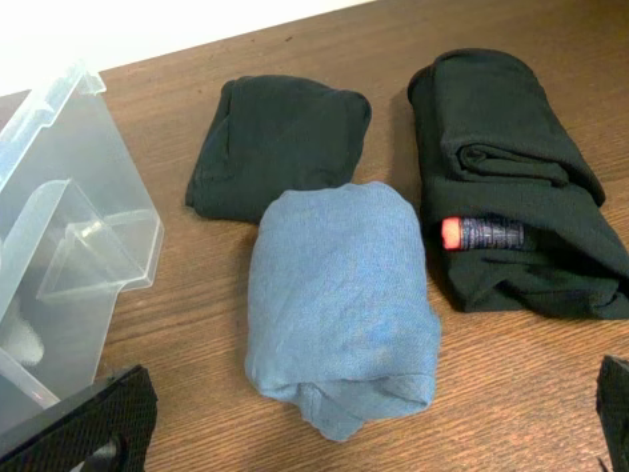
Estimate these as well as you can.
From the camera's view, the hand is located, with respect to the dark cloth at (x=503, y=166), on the left.
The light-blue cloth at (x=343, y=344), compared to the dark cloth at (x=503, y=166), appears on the left side in the image.
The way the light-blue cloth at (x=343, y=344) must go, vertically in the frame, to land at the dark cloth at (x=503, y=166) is up.
